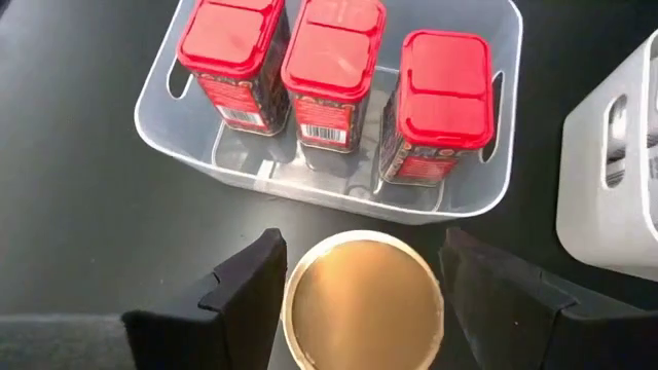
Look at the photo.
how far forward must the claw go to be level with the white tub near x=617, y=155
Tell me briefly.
Around 8.9cm to go.

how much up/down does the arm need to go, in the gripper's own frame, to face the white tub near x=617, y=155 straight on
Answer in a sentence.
Go 0.8cm up.

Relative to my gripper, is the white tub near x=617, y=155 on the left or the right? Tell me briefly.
Right, that's it.

